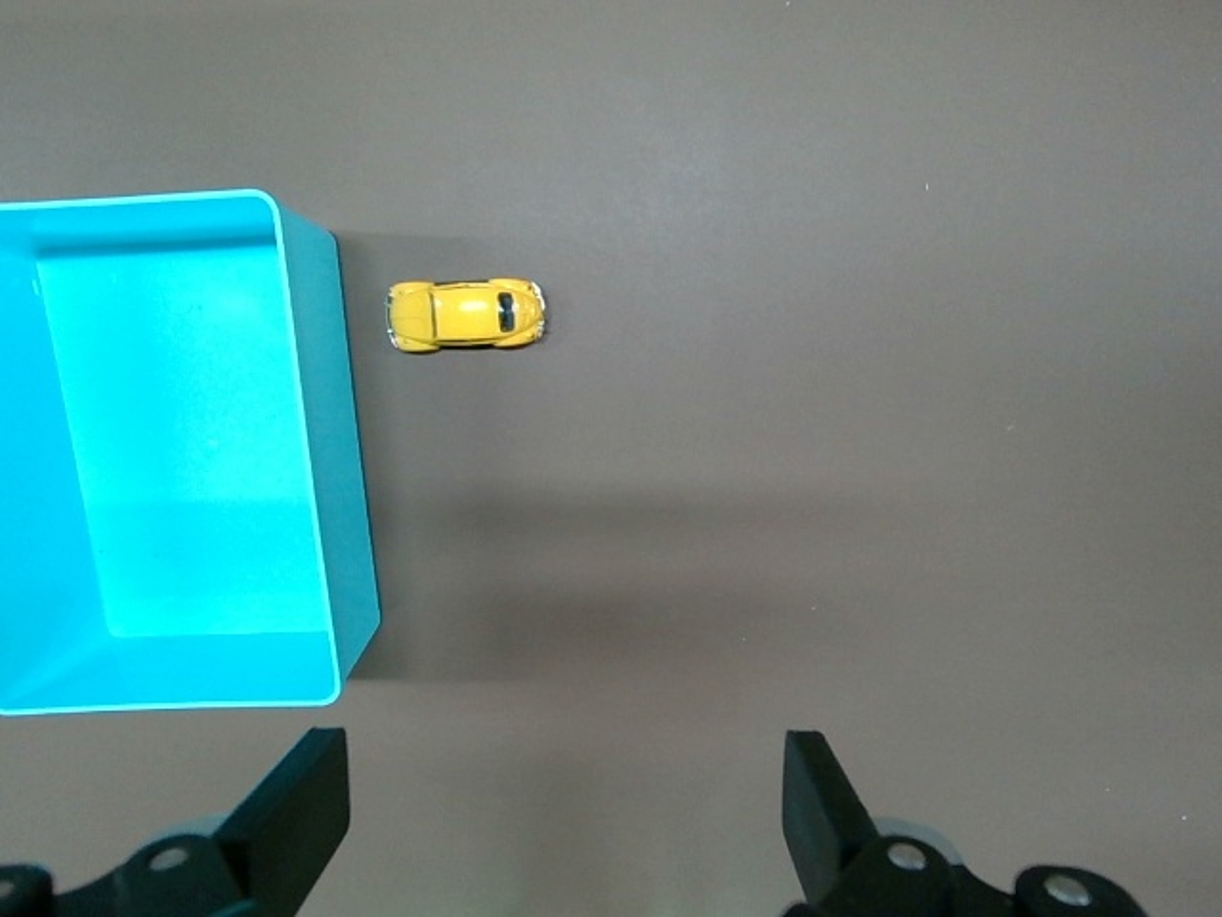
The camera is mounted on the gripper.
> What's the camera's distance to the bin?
50 centimeters.
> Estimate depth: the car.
50 centimeters.
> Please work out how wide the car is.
4 centimeters.
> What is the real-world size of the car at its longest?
11 centimeters.
